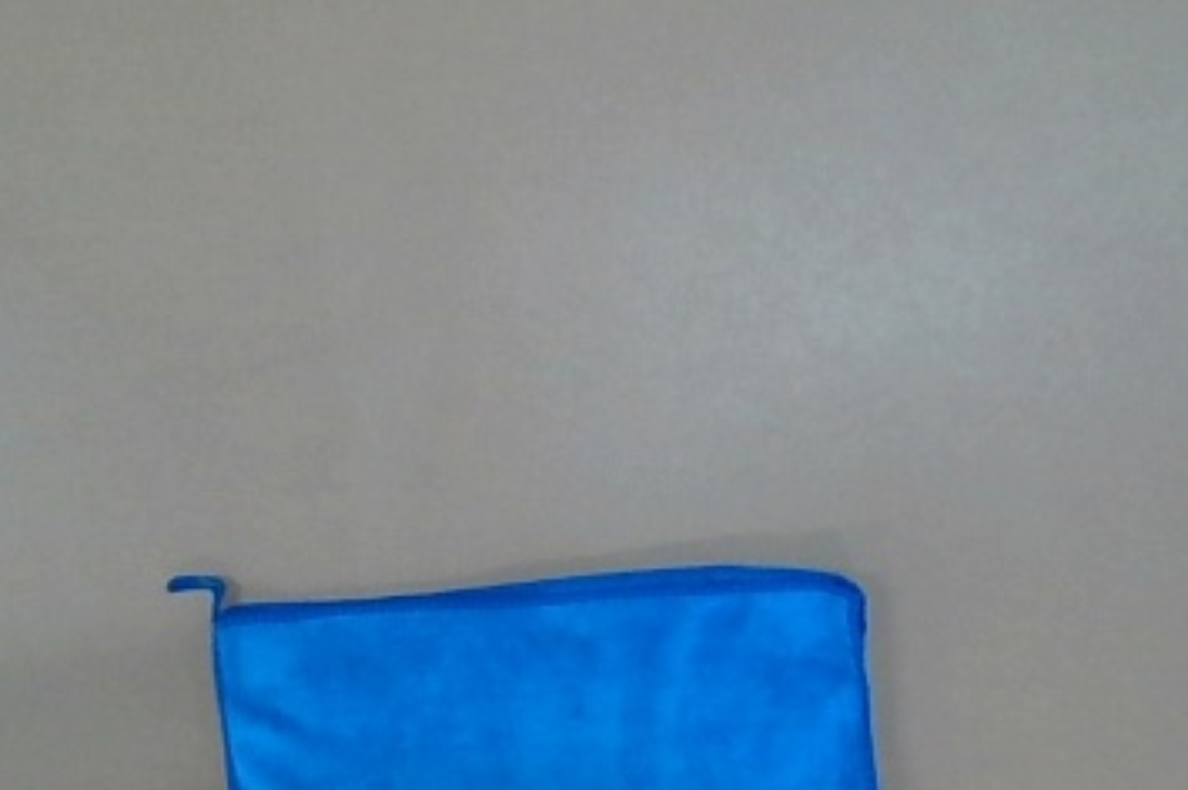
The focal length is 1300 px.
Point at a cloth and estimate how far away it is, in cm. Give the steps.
Location: (624, 734)
Opposite edges: (225, 749), (868, 736)
Size in the image = √((868 - 225)² + (749 - 736)²) = 643 px
Real size ≈ 29.2 cm
Depth = focal length · real size / size in the image = 1300 · 29.2 / 643 = 59.0 cm
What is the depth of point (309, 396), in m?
0.57
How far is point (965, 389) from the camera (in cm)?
56.8
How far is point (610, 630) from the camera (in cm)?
58.1
